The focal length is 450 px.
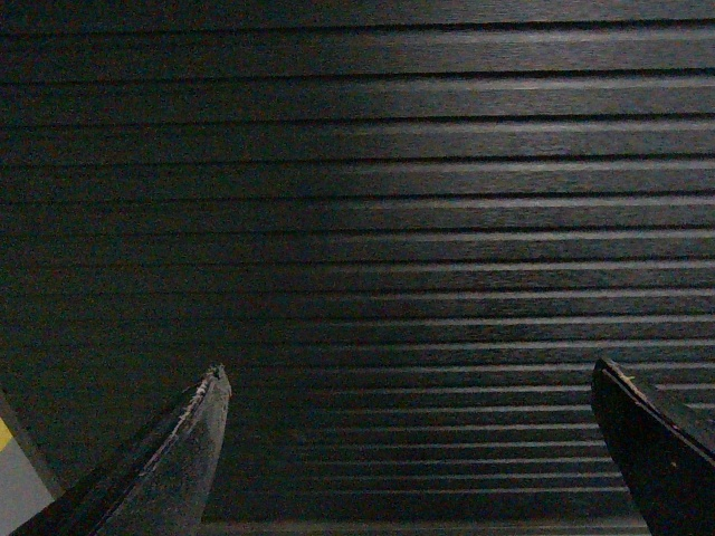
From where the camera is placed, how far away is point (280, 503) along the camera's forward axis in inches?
16.95

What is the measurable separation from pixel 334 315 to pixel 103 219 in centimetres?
15.9

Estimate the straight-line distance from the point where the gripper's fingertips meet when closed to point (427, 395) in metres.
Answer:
0.261

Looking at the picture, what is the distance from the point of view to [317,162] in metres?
0.257

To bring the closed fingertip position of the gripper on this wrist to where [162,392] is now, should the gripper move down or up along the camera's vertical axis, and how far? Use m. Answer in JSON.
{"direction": "down", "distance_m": 0.067}

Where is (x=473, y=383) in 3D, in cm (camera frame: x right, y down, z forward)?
(8.0, 8.3, 34.4)

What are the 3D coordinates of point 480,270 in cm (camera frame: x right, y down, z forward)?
(7.3, -0.4, 29.3)

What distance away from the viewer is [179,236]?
275mm

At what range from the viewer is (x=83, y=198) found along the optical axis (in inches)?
10.57

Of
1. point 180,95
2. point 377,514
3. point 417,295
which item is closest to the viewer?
point 180,95

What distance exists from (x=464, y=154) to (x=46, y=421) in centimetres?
38.7

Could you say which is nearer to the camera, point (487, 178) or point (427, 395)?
point (487, 178)

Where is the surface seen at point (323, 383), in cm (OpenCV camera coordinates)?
(-3.5, 8.3, 34.3)

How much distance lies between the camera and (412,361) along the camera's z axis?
333 mm

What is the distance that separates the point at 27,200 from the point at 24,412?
0.193 meters

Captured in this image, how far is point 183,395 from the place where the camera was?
0.302ft

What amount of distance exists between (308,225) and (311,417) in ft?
0.564

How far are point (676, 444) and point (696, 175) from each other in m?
0.244

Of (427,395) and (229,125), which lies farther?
(427,395)

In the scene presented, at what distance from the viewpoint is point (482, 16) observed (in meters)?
0.225

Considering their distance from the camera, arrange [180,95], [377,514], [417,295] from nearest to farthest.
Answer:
[180,95] < [417,295] < [377,514]

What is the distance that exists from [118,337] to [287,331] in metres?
0.123

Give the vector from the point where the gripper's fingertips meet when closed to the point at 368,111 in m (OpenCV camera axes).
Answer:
(-0.009, -0.113, 0.143)

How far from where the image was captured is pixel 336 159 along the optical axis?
0.256 m

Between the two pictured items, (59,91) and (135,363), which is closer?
(59,91)

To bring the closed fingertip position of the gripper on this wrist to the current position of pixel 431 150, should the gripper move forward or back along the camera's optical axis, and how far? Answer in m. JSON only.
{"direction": "forward", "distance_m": 0.153}

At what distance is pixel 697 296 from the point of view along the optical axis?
0.298 meters
